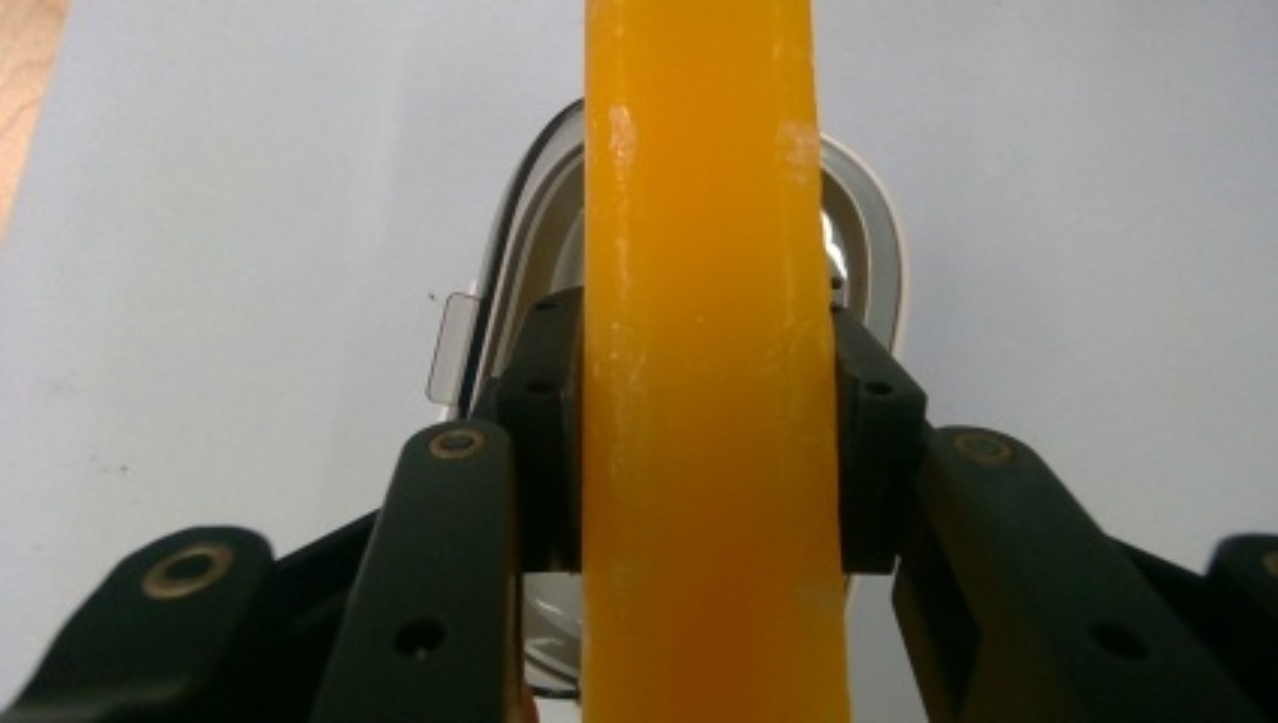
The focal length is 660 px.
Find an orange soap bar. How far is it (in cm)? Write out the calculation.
Position in the image: (712, 579)
Endpoints: (586, 361), (833, 361)
Size in the image = 833 - 586 = 247 px
Physical size ≈ 3.2 cm
Distance = focal length × physical size / size in the image = 660 × 3.2 / 247 = 8.6 cm
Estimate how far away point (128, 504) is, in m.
0.183
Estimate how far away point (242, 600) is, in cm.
5.6
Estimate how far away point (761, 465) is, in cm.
8.1
